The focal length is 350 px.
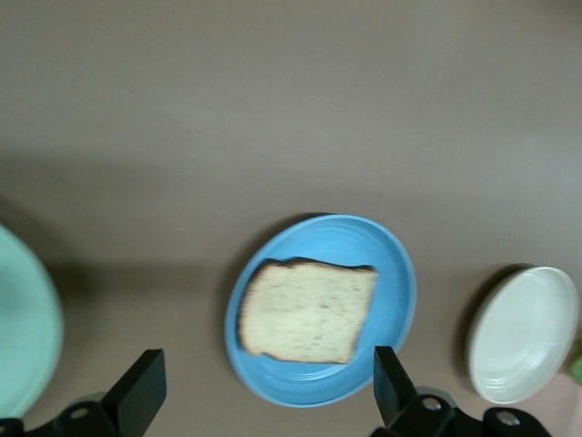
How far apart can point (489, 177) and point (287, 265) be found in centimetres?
27.5

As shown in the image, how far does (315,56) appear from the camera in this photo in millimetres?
311

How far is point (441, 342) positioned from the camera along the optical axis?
446 mm

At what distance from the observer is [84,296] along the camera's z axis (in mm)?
277

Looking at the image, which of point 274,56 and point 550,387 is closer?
point 274,56

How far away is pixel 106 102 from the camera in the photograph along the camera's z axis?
0.258m

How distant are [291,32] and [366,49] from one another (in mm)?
76

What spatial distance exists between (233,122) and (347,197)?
0.433 feet

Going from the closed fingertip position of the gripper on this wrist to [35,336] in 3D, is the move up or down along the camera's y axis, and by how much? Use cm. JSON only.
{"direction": "down", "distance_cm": 2.1}

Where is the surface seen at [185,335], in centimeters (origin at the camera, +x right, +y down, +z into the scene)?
(-9.8, 10.2, 31.7)

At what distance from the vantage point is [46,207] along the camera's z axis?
0.257m

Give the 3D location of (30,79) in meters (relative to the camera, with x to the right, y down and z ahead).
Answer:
(-0.180, -0.098, 0.239)

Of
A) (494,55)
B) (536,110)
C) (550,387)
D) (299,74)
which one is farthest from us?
(550,387)

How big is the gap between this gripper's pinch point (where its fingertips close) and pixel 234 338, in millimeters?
160

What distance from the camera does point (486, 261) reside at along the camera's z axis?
1.463 ft

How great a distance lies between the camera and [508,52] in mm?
392

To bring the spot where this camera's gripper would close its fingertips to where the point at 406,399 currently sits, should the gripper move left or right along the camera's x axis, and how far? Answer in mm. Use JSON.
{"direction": "right", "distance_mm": 47}

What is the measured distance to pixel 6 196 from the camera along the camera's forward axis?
0.246 m

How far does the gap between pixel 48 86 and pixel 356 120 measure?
0.250m

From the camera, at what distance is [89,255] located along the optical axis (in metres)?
0.274

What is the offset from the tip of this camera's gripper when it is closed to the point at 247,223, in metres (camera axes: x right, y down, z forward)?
(-0.031, -0.061, 0.154)

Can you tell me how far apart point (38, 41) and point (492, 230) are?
1.596 ft

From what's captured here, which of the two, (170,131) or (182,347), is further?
(182,347)

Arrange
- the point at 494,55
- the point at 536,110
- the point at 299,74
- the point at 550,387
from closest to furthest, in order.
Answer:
the point at 299,74
the point at 494,55
the point at 536,110
the point at 550,387

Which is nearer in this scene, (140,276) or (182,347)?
(140,276)

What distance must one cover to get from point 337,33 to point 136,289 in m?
0.284

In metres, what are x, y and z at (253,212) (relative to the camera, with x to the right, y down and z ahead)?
(-0.037, -0.009, 0.318)
